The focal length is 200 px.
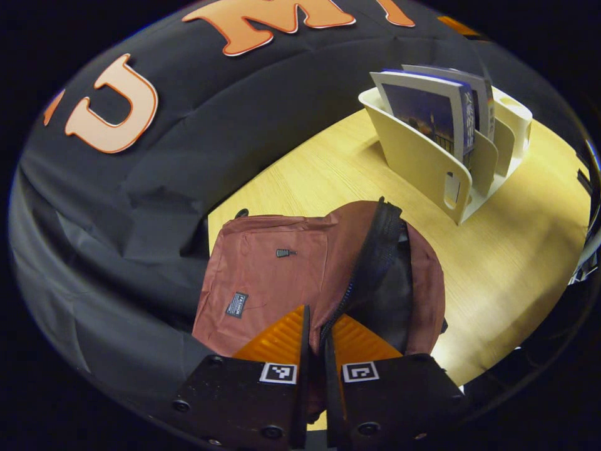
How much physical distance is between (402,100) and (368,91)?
8.3 centimetres

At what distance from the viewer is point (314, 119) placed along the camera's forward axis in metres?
0.525

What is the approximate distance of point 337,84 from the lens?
0.432 meters

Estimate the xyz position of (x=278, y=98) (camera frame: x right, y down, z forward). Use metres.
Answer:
(-0.060, -0.374, 0.418)

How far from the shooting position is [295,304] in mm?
281

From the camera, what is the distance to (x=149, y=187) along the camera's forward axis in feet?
1.547

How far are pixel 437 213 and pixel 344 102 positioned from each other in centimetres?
46.8

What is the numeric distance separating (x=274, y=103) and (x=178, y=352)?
0.836 meters

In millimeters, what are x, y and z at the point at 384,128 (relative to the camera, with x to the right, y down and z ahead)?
(140, -187, 281)

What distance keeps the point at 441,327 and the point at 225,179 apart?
2.180 feet

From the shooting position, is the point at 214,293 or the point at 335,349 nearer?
the point at 335,349

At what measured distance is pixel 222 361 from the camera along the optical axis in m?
0.064

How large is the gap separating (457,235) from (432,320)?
0.167 meters

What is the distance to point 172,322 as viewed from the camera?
447mm

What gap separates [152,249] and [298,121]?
0.657 metres

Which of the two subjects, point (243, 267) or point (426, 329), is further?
point (243, 267)

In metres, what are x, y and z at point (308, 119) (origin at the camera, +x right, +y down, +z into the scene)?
(0.021, -0.356, 0.515)

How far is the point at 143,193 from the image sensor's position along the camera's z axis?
18.77 inches

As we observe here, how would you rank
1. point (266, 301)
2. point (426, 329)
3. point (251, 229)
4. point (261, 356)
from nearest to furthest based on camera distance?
point (261, 356) → point (426, 329) → point (266, 301) → point (251, 229)

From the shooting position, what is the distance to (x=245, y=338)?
26.2 cm

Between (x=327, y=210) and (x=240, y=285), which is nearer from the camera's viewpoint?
(x=240, y=285)

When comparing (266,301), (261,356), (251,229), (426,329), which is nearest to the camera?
(261,356)

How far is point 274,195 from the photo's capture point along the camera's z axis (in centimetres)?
53.3
